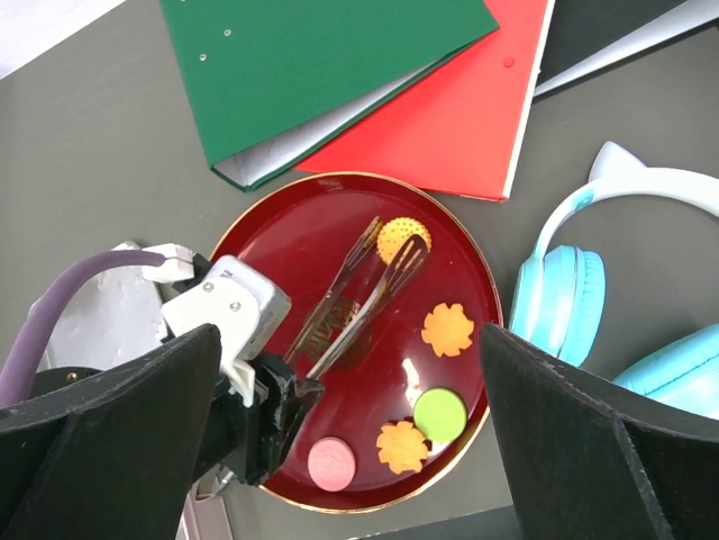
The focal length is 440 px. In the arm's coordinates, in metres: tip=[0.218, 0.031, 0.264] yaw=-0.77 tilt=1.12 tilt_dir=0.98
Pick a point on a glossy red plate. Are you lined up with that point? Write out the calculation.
Glossy red plate: pixel (296, 235)
Going straight down, the gripper lands at: (445, 356)
Error right in the image ≈ -0.146 m
Error up in the image ≈ 0.120 m
Image right, in the arm's axes = (cos(yaw), sin(yaw)) = (cos(-0.77), sin(-0.77)) = (0.718, -0.696)
Image up, in the arm's axes = (-sin(yaw), cos(yaw)) = (0.696, 0.718)
Move = error right · image right + error up · image up = -0.146 · (0.718, -0.696) + 0.120 · (0.696, 0.718) = (-0.021, 0.188) m
New position = tip + move = (0.218, 0.031) + (-0.021, 0.188) = (0.197, 0.219) m
Distance to move = √((-0.021)² + 0.188²) = 0.189 m
Lined up (within 0.02 m)? 0.189 ≥ 0.02, so no
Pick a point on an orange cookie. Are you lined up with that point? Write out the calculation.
Orange cookie: pixel (447, 329)
Going straight down, the gripper lands at: (445, 356)
Error right in the image ≈ 0.002 m
Error up in the image ≈ 0.022 m
Image right, in the arm's axes = (cos(yaw), sin(yaw)) = (cos(-0.77), sin(-0.77)) = (0.718, -0.696)
Image up, in the arm's axes = (-sin(yaw), cos(yaw)) = (0.696, 0.718)
Move = error right · image right + error up · image up = 0.002 · (0.718, -0.696) + 0.022 · (0.696, 0.718) = (0.017, 0.014) m
New position = tip + move = (0.218, 0.031) + (0.017, 0.014) = (0.235, 0.045) m
Distance to move = √(0.017² + 0.014²) = 0.022 m
Lined up (within 0.02 m)? 0.022 ≥ 0.02, so no
